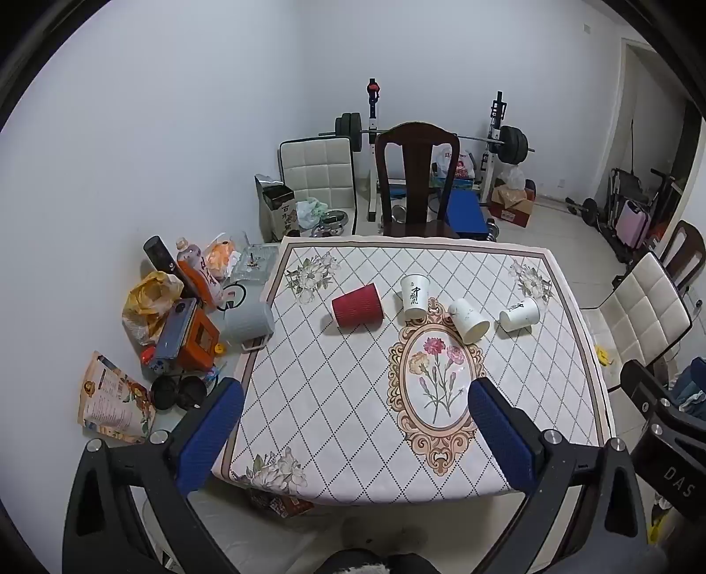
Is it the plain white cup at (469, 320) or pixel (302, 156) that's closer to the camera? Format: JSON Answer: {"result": "plain white cup at (469, 320)"}
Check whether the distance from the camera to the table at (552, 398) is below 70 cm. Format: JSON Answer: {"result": true}
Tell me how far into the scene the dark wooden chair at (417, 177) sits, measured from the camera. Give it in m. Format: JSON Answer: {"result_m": 1.225}
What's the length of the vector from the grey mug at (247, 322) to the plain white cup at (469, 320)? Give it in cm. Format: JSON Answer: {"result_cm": 48.1}
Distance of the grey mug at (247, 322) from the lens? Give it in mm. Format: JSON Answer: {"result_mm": 568}
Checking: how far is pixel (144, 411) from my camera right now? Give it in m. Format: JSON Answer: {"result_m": 0.461}
